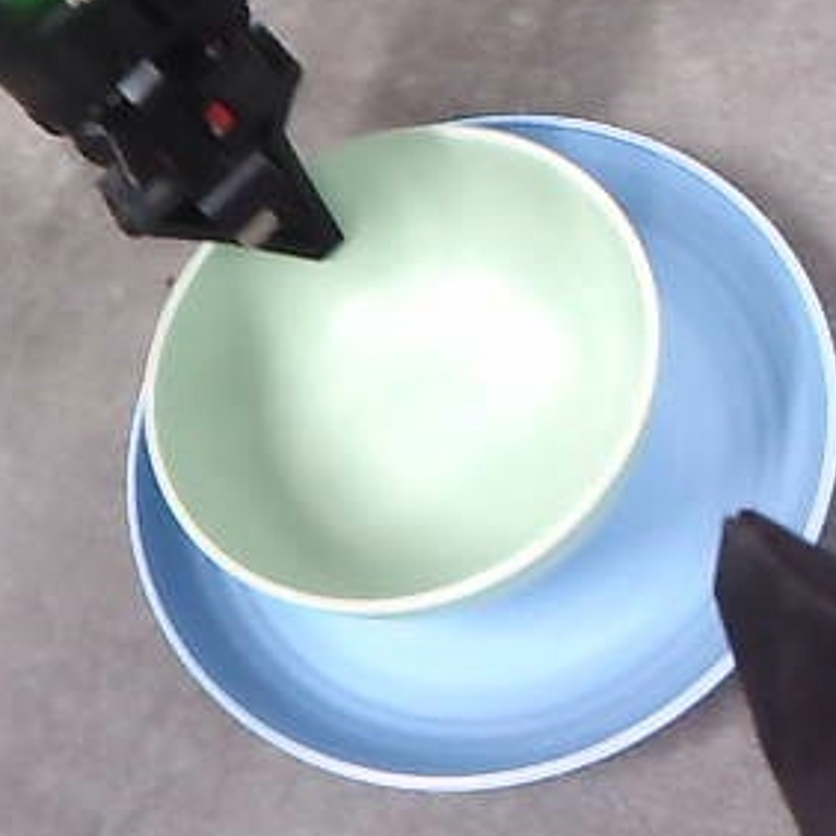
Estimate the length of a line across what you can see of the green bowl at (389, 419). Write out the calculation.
True span ≈ 13.7 cm
Edges: (197, 540), (620, 214)
Span in pixels = √((620 − 197)² + (540 − 214)²) = 534 px
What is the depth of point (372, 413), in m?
0.387
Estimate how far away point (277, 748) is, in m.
0.366
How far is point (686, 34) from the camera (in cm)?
43.3
